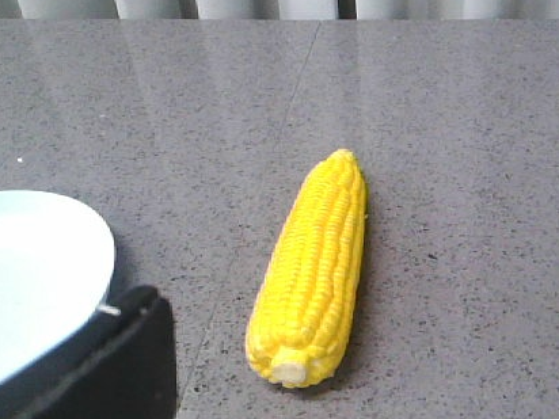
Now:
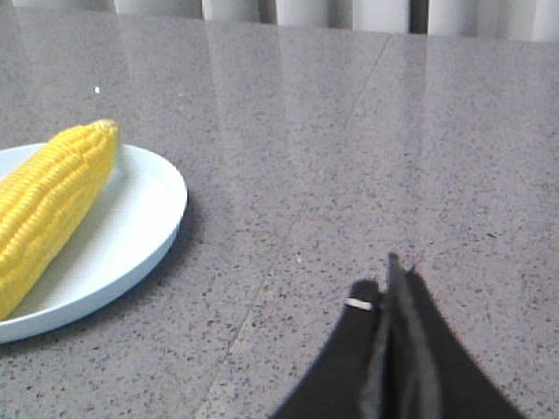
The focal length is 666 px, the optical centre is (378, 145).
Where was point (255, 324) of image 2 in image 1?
[198, 389]
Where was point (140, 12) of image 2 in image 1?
[50, 16]
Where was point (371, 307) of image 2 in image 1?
on the gripper
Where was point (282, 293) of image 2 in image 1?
[224, 348]
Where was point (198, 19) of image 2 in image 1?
[115, 19]
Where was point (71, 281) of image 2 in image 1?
[0, 359]
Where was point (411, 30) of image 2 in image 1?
[341, 16]
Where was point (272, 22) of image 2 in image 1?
[193, 17]
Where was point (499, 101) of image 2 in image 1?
[434, 94]
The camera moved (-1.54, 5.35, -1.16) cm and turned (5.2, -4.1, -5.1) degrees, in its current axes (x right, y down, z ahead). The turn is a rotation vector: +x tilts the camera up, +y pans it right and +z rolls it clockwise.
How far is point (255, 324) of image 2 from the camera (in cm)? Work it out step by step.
Match in image 1: (198, 389)
Lens distortion: small
Without the rotation = (198, 389) rotated by (-5.2, 4.1, 5.1) degrees = (219, 439)
Shift in y = 439 − 324 = 115 px
Pixels from centre = 439 − 145 = 294 px
Depth = (focal length × move down − pixels from centre × move ahead) ÷ shift = (666 × 5.35 − 294 × (-1.16)) ÷ 115 = (3563.1 − (-341.04)) ÷ 115 = 3904.14 ÷ 115 = 33.9 cm
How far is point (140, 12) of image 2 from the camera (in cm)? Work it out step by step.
Match in image 1: (50, 16)
Lens distortion: small
Without the rotation = (50, 16) rotated by (-5.2, 4.1, 5.1) degrees = (121, 56)
Shift in y = 56 − 12 = 44 px
Pixels from centre = 56 − 145 = -89 px
Depth = (focal length × move down − pixels from centre × move ahead) ÷ shift = (666 × 5.35 − (-89) × (-1.16)) ÷ 44 = (3563.1 − 103.24) ÷ 44 = 3459.86 ÷ 44 = 78.6 cm
